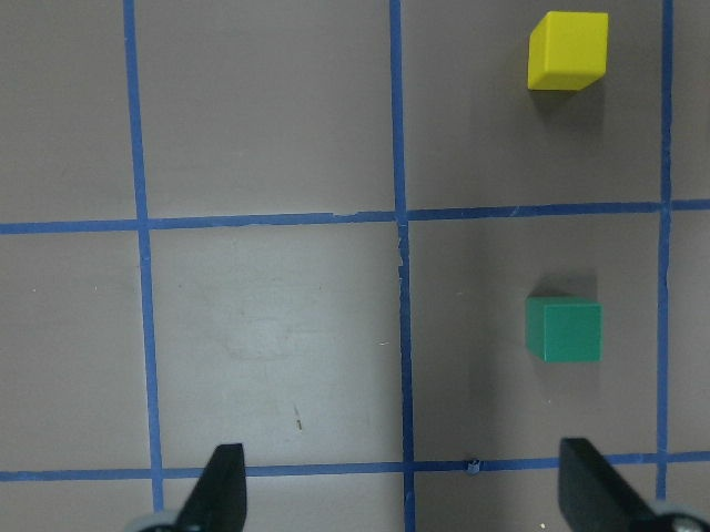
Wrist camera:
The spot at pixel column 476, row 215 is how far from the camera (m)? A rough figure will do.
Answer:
0.47m
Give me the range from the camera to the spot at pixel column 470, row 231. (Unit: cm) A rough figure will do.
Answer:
47cm
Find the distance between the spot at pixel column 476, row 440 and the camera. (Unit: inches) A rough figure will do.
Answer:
19in
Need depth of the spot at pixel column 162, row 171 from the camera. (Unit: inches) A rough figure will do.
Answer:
19in
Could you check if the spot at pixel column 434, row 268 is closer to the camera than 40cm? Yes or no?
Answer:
no
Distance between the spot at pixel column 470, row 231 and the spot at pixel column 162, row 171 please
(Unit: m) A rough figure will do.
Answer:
0.29m
